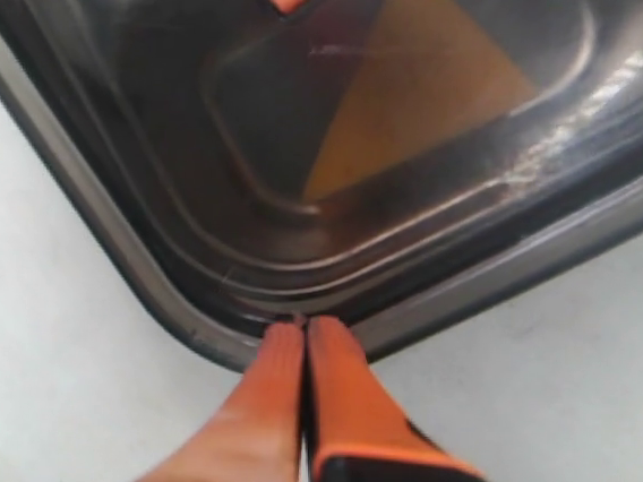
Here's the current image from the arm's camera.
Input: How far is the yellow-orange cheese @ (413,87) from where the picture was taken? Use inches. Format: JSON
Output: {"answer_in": 7.0}
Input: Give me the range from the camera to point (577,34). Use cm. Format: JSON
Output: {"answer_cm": 17.0}
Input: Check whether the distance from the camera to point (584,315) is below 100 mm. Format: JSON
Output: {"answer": false}
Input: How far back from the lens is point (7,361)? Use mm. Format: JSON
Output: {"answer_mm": 208}
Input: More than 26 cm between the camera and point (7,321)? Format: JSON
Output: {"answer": false}
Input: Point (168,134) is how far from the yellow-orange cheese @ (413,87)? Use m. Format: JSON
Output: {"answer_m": 0.081}
